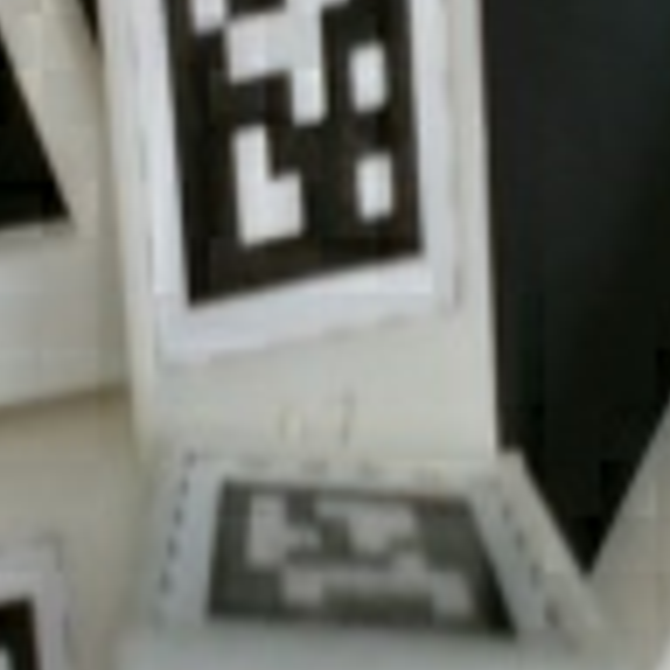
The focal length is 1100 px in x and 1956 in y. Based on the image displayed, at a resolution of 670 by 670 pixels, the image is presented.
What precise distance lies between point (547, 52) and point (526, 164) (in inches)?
0.45

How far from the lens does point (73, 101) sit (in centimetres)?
10.1

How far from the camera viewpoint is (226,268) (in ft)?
0.30

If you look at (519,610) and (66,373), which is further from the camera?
(66,373)

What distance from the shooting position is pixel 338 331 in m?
0.09

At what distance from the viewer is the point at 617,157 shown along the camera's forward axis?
195mm

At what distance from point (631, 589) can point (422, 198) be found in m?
0.11

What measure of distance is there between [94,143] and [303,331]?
0.02 meters

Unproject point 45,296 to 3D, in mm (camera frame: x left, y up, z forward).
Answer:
(26, 2, 100)

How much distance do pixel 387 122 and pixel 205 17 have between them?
0.051 feet

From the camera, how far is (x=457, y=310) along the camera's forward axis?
3.69 inches

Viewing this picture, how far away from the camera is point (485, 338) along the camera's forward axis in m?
0.09

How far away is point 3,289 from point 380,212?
3.5 centimetres

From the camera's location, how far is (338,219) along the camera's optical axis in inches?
3.64

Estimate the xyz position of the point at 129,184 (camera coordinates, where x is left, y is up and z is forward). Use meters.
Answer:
(0.017, 0.007, 0.091)

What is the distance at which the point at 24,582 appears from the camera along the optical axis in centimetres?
9.5

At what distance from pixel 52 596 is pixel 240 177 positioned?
2.7cm

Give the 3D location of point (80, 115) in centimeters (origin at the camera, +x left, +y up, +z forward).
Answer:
(2.3, 1.1, 10.1)

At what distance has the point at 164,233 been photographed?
0.09 metres
